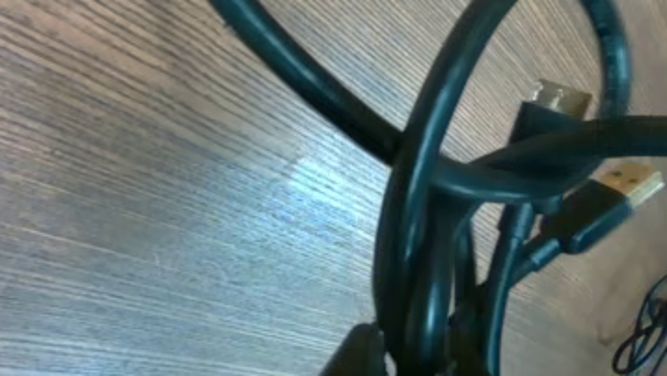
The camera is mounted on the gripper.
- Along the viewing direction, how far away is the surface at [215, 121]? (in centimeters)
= 22.0
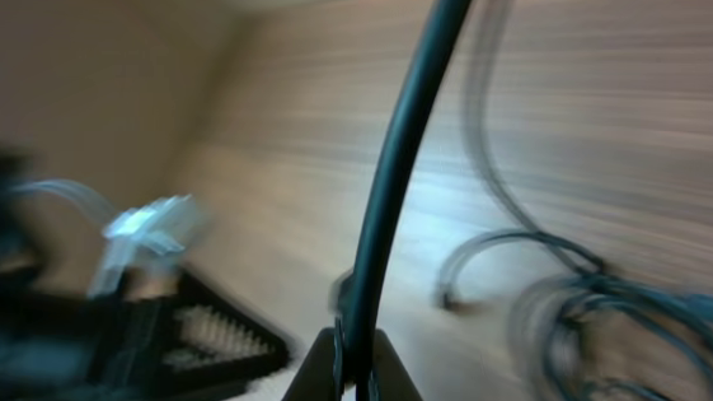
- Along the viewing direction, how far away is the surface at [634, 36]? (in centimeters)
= 34.7
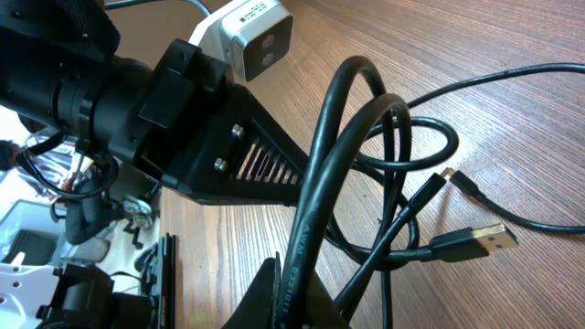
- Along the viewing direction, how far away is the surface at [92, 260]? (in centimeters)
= 255.8
